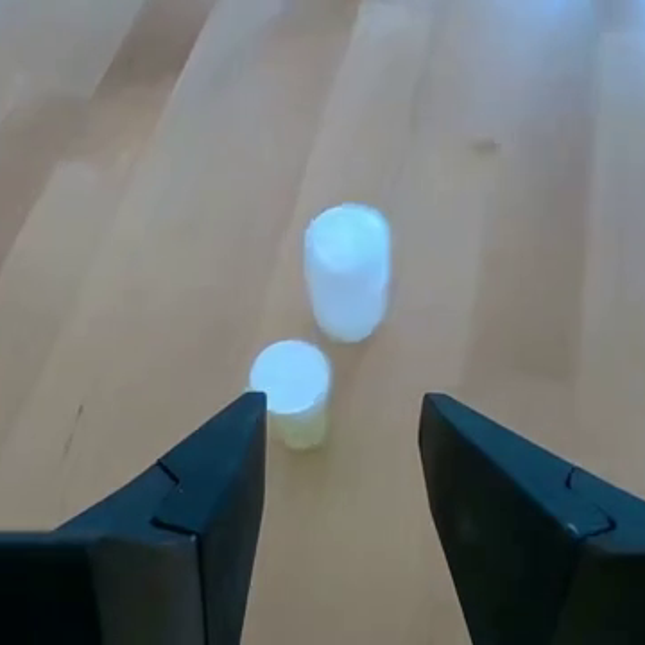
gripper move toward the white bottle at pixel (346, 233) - Right: 0.010 meters; up: 0.015 meters; forward: 0.118 meters.
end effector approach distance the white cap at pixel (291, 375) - 0.081 meters.
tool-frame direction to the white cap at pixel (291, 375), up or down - Down.
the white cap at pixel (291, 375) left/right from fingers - Left: 0.010 meters.
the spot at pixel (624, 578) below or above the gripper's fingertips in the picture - Below.
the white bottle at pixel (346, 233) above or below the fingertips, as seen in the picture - Above.
